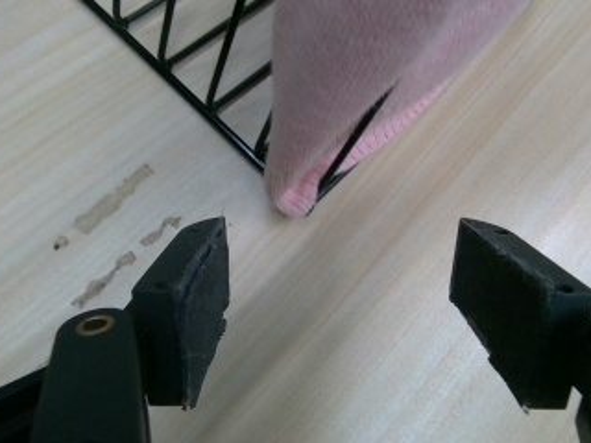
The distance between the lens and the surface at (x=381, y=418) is 16cm.
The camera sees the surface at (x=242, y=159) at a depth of 18cm.
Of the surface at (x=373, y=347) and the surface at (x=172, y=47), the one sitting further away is the surface at (x=172, y=47).
